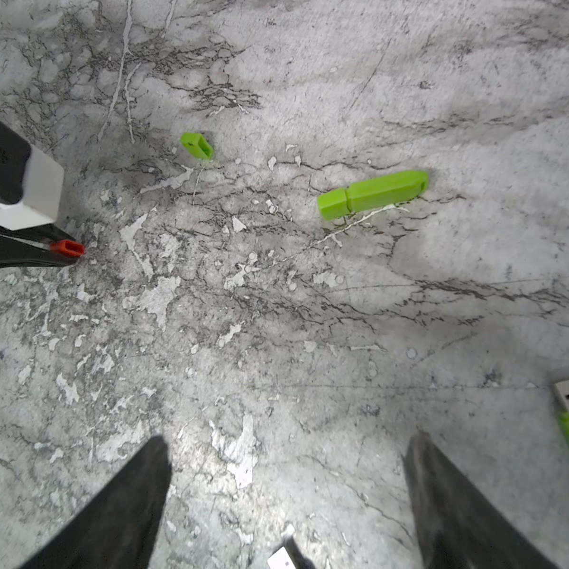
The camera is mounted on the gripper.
Question: Compute the lateral displacement of the small cap near (333, 200) from the center of the fingertips. Measure in centimeters. Reply in plain English.
Answer: To be in line with the small cap near (333, 200), the fingertips should slide 2.5 centimeters to the right.

Question: What is the depth gap between the gripper fingertips and the small cap near (333, 200), along the approach direction only? Measure in centimeters. Reply in plain English.
Answer: The approach-axis offset between the TCP and the small cap near (333, 200) is 12.6 centimeters.

